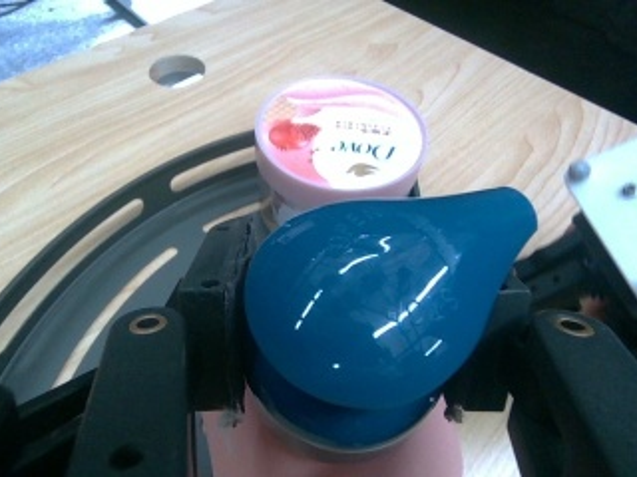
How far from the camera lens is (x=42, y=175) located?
0.29 meters

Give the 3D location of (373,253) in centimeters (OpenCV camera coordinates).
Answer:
(1.0, 0.3, 7.7)

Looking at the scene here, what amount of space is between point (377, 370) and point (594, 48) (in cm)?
129.1

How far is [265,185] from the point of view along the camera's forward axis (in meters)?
0.24

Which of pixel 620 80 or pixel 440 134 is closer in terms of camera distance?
pixel 440 134

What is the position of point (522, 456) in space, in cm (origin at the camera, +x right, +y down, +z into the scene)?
(3.4, 3.6, 7.3)

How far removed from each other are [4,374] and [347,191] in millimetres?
197

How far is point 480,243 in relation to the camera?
81mm

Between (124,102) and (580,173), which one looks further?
(124,102)

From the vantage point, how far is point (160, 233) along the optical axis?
0.27 m

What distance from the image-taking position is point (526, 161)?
34.7 cm

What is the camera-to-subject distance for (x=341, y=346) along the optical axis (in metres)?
0.07

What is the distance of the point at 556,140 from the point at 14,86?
45.8cm

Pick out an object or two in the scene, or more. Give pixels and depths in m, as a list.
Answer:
- blue-capped bottle [379,307]: 0.073 m
- dark slotted rack [72,289]: 0.240 m

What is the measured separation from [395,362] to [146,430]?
39 millimetres

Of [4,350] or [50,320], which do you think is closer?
[4,350]

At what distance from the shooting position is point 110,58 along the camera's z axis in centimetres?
38.5

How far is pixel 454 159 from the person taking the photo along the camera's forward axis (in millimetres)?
340
